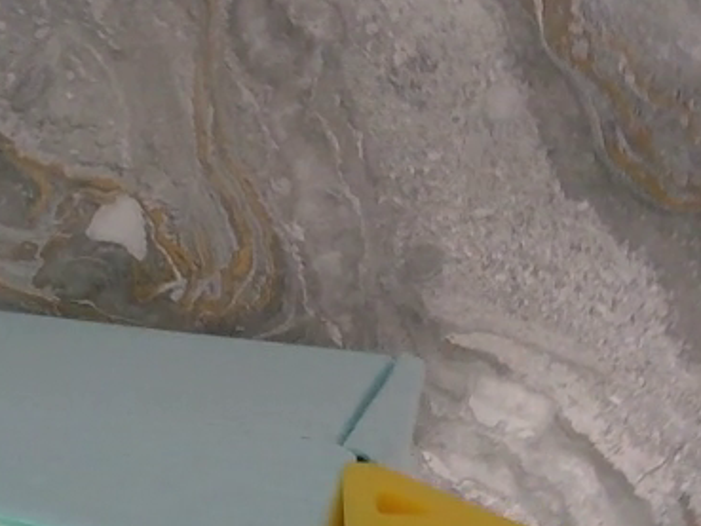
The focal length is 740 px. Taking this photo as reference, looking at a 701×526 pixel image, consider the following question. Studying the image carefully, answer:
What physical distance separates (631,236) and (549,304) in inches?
1.26

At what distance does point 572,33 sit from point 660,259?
7.4 centimetres

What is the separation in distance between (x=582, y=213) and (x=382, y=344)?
2.84 inches

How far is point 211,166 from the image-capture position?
23.6 cm

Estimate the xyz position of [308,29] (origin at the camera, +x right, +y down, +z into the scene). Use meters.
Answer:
(-0.014, -0.075, 0.236)

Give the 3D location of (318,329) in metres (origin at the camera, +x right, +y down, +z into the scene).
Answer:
(-0.010, 0.020, 0.231)

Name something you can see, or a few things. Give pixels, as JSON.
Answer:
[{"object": "box", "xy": [48, 407]}]

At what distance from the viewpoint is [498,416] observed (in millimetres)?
226

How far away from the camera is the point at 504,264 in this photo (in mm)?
228

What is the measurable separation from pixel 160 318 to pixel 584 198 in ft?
0.45

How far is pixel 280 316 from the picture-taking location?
23.2 cm

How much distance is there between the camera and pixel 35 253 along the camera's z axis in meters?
0.24

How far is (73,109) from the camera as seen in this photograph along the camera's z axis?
240 mm

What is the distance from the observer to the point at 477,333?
0.23 metres

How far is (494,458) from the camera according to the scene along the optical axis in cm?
22.5
